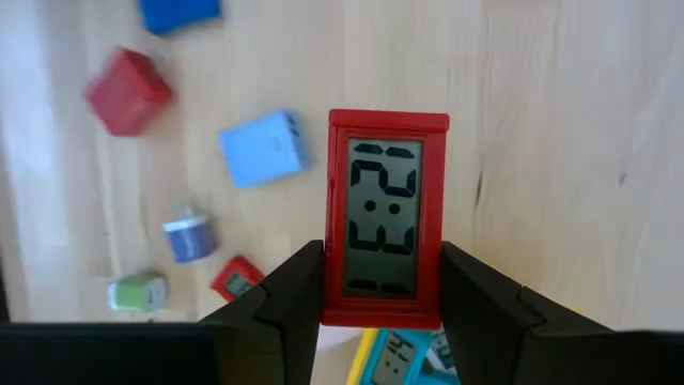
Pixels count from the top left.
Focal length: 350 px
With only the camera's flash lighting them and equally reflective surfaces, which should I tell someone will look dimmer, the small red digital clock @ [387, 214] or the light blue block @ [262, 149]?
The light blue block.
Of the small red digital clock @ [387, 214] or the red block @ [126, 91], which would a left-moving sweep hit last?
The red block.
To centre the red block @ [126, 91] in the frame, would a right or left pan of the camera help?
Left.
In a y-up frame laid over the photo, is the y component of the offset vector from the red block @ [126, 91] toward the small red digital clock @ [387, 214] negative or positive?
Negative.
Which way would a fan aimed from the light blue block @ [262, 149] at the teal clock @ [394, 359] push the air, right or left as seen by the camera?
Right.
Copying the photo's arrangement of the teal clock @ [394, 359] and the light blue block @ [262, 149] onto a shelf, which side would the teal clock @ [394, 359] occupy, right or left?
Right.
